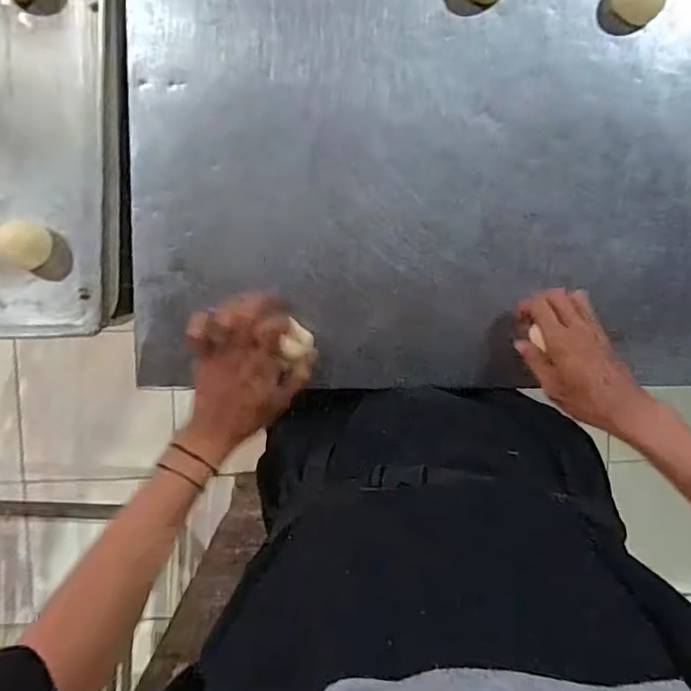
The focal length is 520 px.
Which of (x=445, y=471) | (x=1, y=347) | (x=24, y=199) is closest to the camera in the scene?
(x=445, y=471)

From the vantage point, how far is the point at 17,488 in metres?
1.550

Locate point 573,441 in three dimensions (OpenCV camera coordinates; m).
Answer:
(0.215, 0.087, 0.485)

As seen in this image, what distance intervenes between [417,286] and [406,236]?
5.5 centimetres

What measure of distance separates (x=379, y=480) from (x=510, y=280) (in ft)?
0.877

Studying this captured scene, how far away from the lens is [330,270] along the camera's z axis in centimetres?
55.5

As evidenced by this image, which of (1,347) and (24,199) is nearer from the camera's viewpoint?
(24,199)

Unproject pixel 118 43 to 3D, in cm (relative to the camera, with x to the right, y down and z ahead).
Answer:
(-23.2, -31.3, 52.7)

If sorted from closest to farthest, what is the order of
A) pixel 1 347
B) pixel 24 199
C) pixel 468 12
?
pixel 468 12 < pixel 24 199 < pixel 1 347

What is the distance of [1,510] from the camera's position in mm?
1502

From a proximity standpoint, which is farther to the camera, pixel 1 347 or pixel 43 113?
pixel 1 347

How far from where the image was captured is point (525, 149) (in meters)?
0.528

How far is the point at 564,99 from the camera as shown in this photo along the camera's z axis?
519 mm

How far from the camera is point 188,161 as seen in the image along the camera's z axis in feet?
1.764

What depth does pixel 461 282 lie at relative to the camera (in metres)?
0.552

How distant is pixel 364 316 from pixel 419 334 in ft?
0.202

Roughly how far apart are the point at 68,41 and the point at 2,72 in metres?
0.077

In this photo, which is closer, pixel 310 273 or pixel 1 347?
pixel 310 273

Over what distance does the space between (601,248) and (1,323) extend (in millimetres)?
664

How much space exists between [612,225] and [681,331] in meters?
0.146

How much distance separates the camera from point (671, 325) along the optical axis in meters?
0.570

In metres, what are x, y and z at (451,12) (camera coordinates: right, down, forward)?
(0.111, -0.349, 0.504)

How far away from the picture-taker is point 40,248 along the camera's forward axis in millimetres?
572
